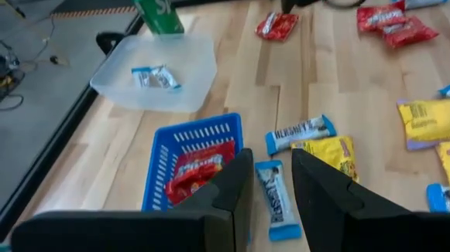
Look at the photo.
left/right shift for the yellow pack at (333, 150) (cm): right by 8.7
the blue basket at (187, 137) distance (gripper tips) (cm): 23.9
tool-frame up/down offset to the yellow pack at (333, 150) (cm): down by 8.3
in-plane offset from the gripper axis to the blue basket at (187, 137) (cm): left by 9.4, then down by 8.4
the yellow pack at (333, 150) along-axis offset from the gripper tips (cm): 16.5
